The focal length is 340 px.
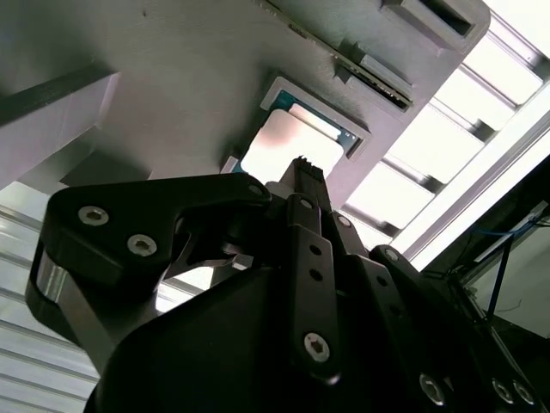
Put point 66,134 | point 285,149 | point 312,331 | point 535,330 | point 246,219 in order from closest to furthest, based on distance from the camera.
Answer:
point 312,331
point 246,219
point 66,134
point 285,149
point 535,330

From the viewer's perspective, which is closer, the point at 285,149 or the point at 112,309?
the point at 112,309

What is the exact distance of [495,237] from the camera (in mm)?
1070

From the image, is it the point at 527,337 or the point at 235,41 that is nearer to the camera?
the point at 235,41

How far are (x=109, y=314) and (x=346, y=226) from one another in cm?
8.8

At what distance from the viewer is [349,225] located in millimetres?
132

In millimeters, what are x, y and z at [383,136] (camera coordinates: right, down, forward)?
(60, -37, 184)

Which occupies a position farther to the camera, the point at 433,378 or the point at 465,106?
the point at 465,106

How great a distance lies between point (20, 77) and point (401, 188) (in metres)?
0.217

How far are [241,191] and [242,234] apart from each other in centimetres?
1.4

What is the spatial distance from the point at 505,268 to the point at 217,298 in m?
1.328

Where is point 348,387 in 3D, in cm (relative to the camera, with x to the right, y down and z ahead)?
(1.5, 3.6, 6.6)

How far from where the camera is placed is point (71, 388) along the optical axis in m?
0.324

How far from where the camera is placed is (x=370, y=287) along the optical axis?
90 millimetres

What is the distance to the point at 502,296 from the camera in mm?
1202

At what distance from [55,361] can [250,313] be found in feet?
1.049

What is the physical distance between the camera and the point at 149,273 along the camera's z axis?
0.072 metres

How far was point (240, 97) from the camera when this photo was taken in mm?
173

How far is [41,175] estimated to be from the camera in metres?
0.198

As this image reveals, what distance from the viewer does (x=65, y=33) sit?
0.158m

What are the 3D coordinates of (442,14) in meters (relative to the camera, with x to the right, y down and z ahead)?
(0.069, -0.078, 0.137)

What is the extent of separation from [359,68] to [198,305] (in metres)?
0.115

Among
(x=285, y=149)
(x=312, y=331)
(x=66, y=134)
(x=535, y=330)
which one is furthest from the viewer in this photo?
(x=535, y=330)
